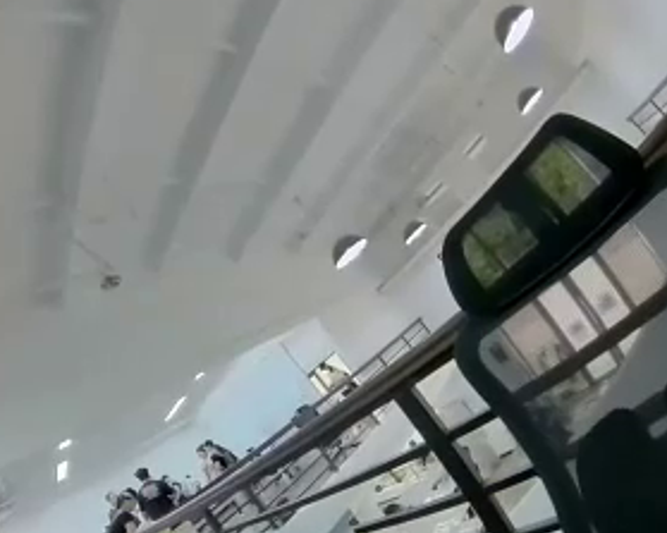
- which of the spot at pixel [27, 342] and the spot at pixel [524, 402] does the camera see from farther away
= spot at pixel [27, 342]
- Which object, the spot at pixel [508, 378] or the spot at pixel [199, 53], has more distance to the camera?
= spot at pixel [199, 53]
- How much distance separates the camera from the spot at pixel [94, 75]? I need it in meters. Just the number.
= 2.10
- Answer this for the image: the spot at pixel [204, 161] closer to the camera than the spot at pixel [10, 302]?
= no
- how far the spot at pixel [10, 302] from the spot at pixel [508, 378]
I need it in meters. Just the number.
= 3.63
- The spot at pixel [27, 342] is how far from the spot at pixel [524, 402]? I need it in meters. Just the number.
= 3.95
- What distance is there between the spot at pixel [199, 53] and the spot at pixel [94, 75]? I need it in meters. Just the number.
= 0.95
